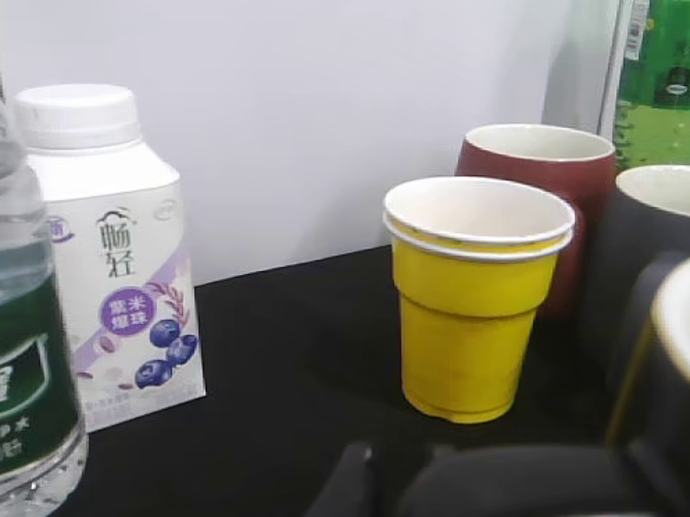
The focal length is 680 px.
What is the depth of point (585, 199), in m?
0.33
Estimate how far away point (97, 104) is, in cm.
23.3
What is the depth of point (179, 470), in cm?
24.5
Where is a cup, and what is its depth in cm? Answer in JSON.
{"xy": [476, 242], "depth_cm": 23.7}
